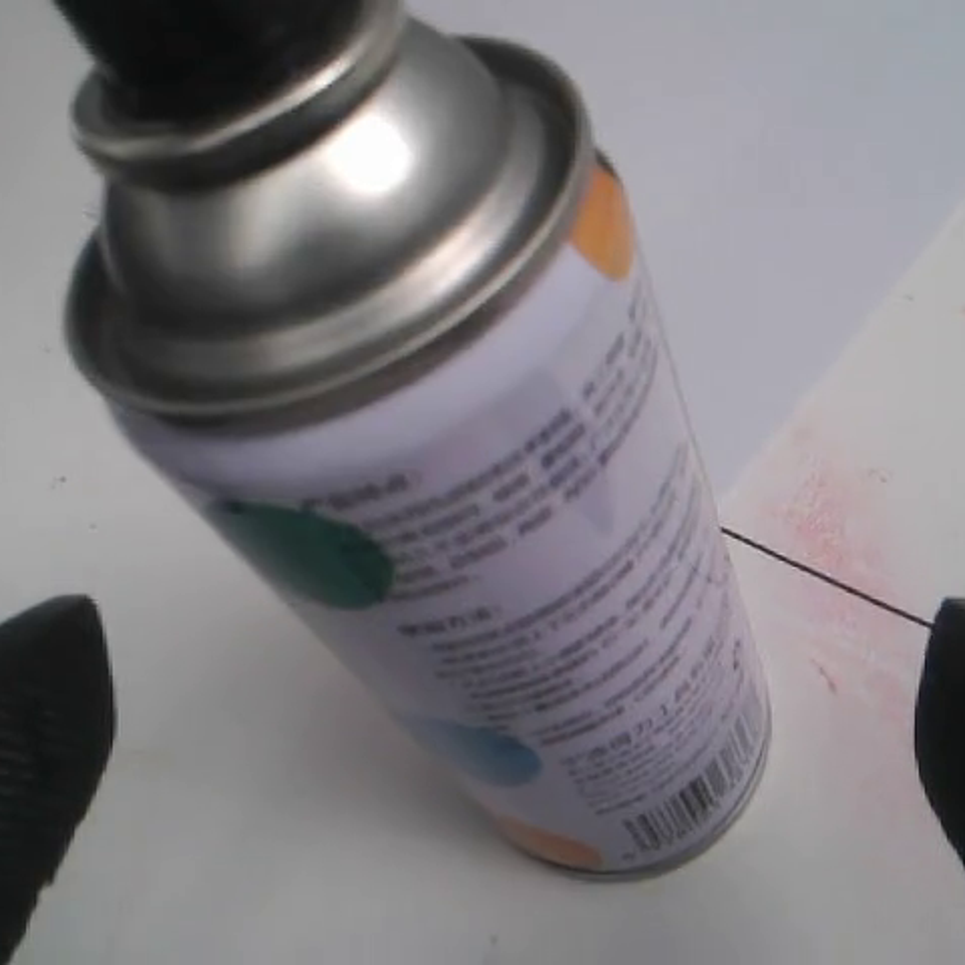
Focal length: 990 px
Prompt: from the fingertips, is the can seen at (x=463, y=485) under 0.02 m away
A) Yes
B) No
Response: B

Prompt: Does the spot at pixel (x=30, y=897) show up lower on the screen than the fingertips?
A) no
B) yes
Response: B

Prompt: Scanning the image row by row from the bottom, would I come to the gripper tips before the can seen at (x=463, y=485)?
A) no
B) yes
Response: B

